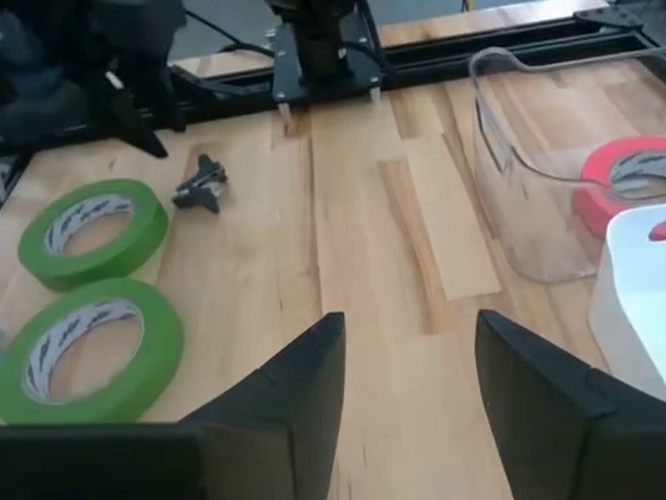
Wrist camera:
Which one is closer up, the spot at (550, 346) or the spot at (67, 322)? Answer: spot at (550, 346)
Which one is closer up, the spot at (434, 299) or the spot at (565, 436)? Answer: spot at (565, 436)
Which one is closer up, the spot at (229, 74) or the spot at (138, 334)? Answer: spot at (138, 334)
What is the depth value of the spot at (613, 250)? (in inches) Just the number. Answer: 10.2
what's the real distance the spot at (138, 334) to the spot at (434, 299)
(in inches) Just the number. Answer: 8.9
